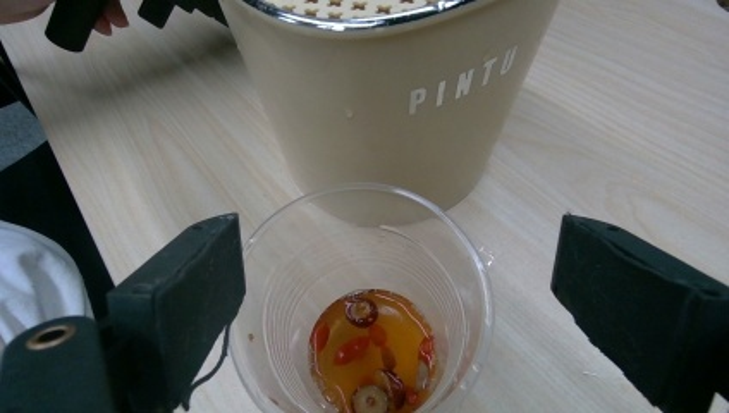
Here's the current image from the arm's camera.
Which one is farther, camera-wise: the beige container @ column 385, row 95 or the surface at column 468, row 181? The surface at column 468, row 181, I'd say.
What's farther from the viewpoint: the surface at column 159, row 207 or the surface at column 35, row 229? The surface at column 35, row 229 is the more distant one.
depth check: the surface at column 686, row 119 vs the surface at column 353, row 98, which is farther The farther one is the surface at column 686, row 119.
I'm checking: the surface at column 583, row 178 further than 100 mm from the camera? Yes
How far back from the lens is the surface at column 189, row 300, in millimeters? The camera is 68 mm from the surface at column 189, row 300.
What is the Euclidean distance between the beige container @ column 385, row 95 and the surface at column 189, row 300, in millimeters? Roughly 93 mm.
